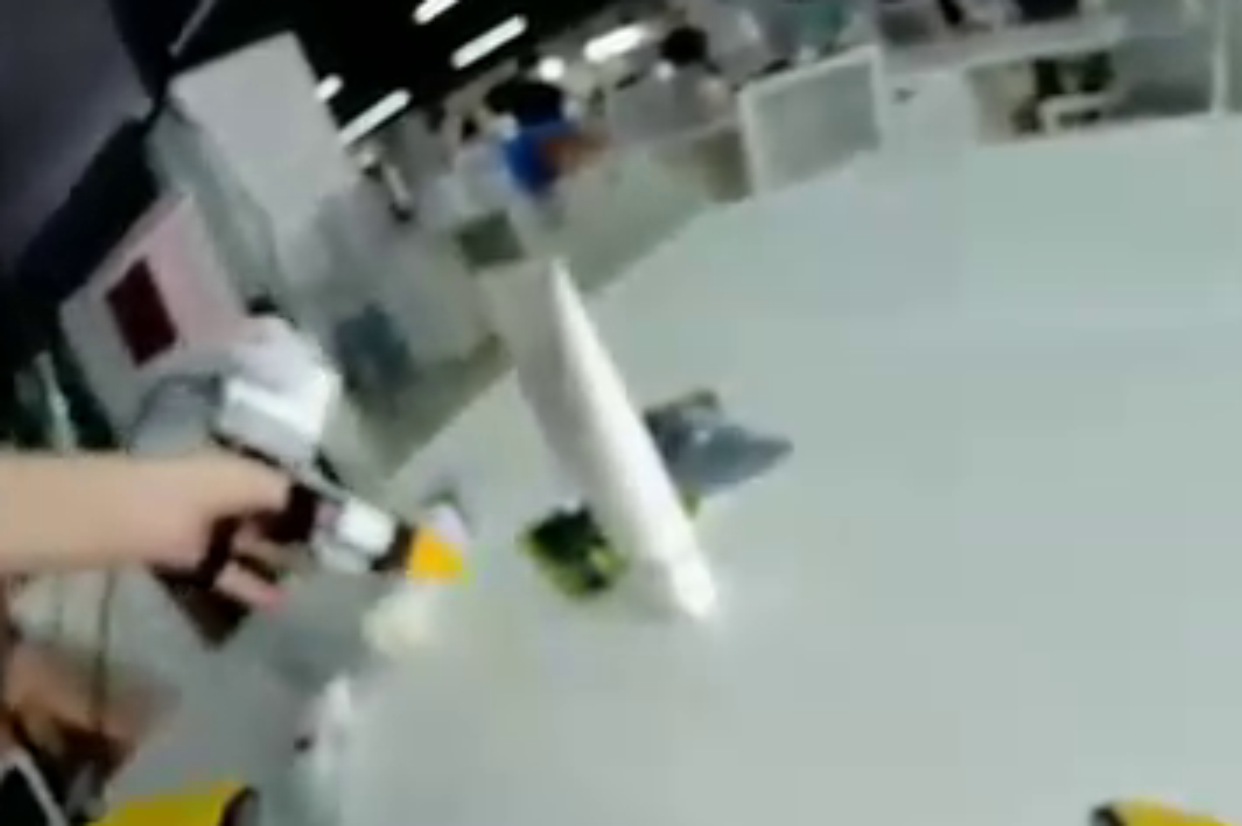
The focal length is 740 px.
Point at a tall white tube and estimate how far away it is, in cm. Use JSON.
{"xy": [572, 379], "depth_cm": 30.0}
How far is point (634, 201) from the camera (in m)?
2.779
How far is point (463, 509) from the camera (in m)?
0.572
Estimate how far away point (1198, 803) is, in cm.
17.4
